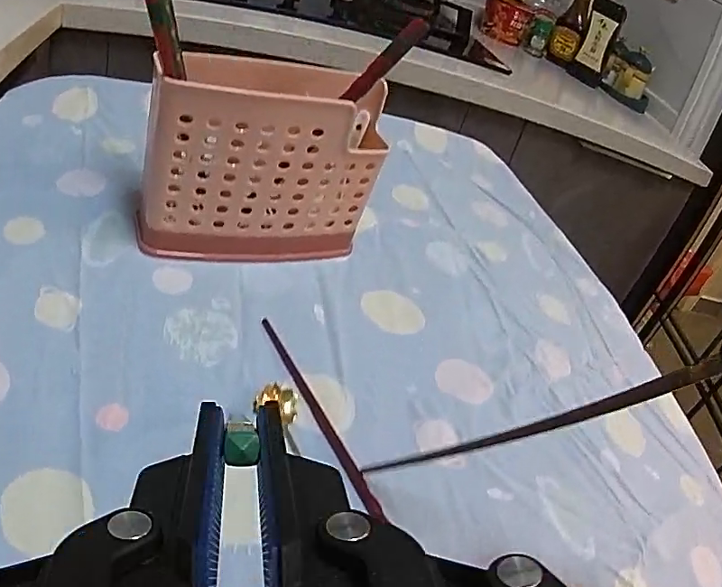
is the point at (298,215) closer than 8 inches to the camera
No
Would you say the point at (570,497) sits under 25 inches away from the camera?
Yes
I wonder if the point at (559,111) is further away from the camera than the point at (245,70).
Yes
